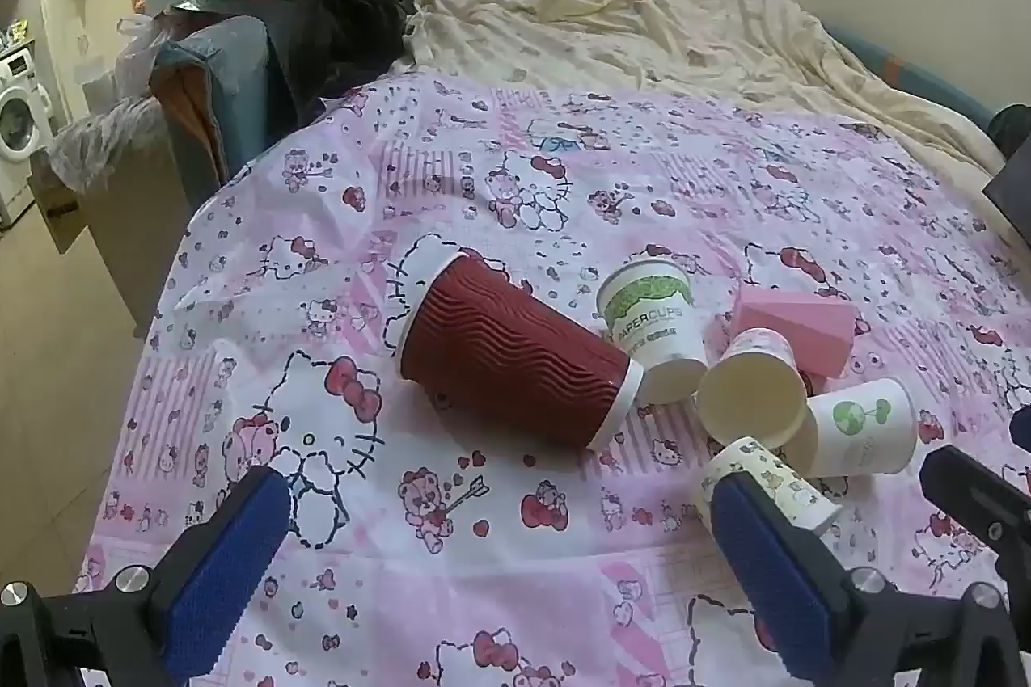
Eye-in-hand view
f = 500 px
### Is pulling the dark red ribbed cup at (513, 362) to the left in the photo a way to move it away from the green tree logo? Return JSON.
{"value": "yes"}

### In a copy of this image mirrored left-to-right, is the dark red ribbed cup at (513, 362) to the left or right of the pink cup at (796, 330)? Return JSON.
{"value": "right"}

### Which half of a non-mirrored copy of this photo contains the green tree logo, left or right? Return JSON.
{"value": "right"}

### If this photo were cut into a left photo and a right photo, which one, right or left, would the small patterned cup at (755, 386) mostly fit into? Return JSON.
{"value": "right"}

